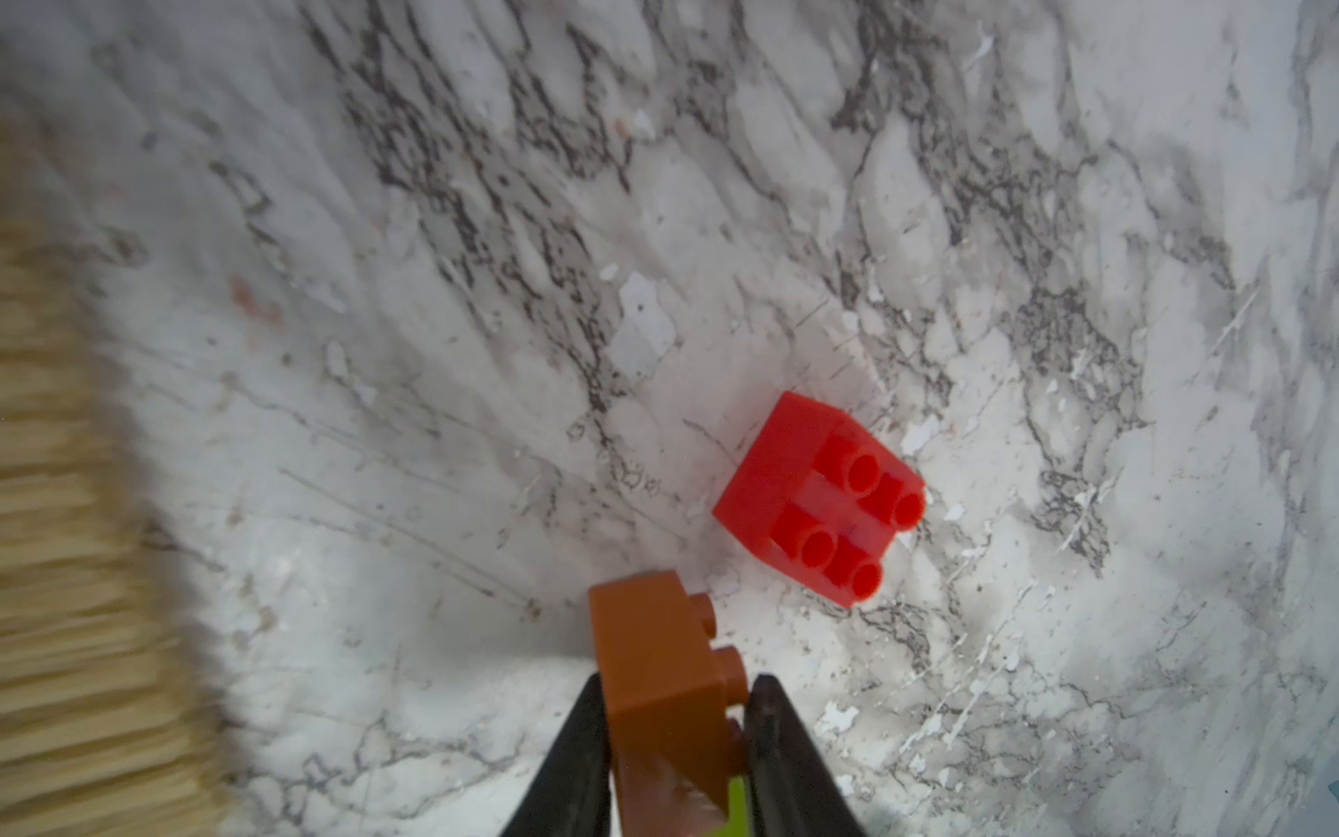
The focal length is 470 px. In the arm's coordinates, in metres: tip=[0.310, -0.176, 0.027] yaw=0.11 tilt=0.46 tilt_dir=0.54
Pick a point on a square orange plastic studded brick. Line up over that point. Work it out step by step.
Square orange plastic studded brick: pixel (655, 653)
Going straight down, the gripper lands at: (676, 692)
Offset right in the picture ≈ -0.008 m
Offset up in the picture ≈ 0.017 m
Picture right, in the arm's axes = (cos(yaw), sin(yaw)) = (cos(0.11), sin(0.11)) = (0.994, 0.110)
Picture up, in the arm's axes = (-sin(yaw), cos(yaw)) = (-0.110, 0.994)
Move = offset right × picture right + offset up × picture up = -0.008 × (0.994, 0.110) + 0.017 × (-0.110, 0.994) = (-0.010, 0.016) m
Target = tip + move = (0.310, -0.176) + (-0.010, 0.016) = (0.300, -0.160) m
Distance to move = √((-0.010)² + 0.016²) = 0.019 m
Lined up already (within 0.02 m)? 0.019 < 0.02, so yes
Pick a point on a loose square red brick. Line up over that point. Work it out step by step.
Loose square red brick: pixel (820, 493)
Going straight down, the gripper lands at: (676, 692)
Offset right in the picture ≈ 0.026 m
Offset up in the picture ≈ 0.038 m
Picture right, in the arm's axes = (cos(yaw), sin(yaw)) = (cos(0.11), sin(0.11)) = (0.994, 0.110)
Picture up, in the arm's axes = (-sin(yaw), cos(yaw)) = (-0.110, 0.994)
Move = offset right × picture right + offset up × picture up = 0.026 × (0.994, 0.110) + 0.038 × (-0.110, 0.994) = (0.022, 0.041) m
Target = tip + move = (0.310, -0.176) + (0.022, 0.041) = (0.332, -0.135) m
Distance to move = √(0.022² + 0.041²) = 0.047 m
Lined up already (within 0.02 m)? 0.047 ≥ 0.02, so no
